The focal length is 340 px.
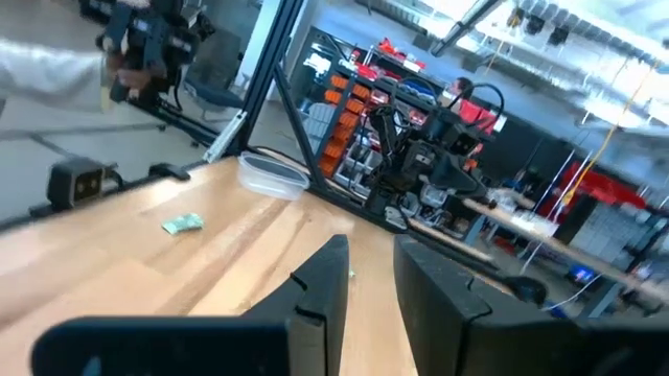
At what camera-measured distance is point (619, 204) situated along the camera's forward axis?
7.159ft

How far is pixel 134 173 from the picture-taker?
51.8 centimetres

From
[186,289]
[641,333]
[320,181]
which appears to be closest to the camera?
[641,333]

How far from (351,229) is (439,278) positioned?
0.631 meters

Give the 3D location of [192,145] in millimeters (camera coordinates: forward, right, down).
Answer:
(745, -317, -97)

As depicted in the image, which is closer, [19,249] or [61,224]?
[19,249]

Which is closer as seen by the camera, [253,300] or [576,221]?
[253,300]

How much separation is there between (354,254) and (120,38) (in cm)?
46.9

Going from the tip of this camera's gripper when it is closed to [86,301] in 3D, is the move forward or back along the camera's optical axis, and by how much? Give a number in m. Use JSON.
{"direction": "forward", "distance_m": 0.178}

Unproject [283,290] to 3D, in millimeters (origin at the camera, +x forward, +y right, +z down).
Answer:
(67, -11, 20)

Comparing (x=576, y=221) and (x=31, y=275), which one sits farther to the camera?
(x=576, y=221)

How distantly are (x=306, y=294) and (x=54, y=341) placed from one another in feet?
0.129

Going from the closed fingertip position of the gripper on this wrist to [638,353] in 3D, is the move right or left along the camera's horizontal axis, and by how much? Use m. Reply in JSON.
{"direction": "right", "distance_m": 0.021}

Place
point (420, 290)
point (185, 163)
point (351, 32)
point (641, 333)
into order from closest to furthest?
point (641, 333), point (420, 290), point (185, 163), point (351, 32)

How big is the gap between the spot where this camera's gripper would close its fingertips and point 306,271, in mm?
36

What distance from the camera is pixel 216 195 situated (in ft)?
1.866

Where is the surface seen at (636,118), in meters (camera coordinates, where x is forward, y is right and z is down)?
(4.122, 3.679, -0.876)

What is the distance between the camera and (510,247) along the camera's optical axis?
13.312 ft

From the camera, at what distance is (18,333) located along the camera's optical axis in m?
0.241

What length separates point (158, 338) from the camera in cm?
3.5

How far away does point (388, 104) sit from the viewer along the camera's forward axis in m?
0.878

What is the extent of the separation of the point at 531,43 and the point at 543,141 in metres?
1.184

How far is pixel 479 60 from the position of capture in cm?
445.1

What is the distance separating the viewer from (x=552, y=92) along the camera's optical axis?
4.290 metres

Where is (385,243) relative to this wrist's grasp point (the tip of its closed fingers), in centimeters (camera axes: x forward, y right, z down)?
(60.1, 9.1, 9.5)

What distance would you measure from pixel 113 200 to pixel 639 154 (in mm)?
5577

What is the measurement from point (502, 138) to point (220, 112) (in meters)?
3.256
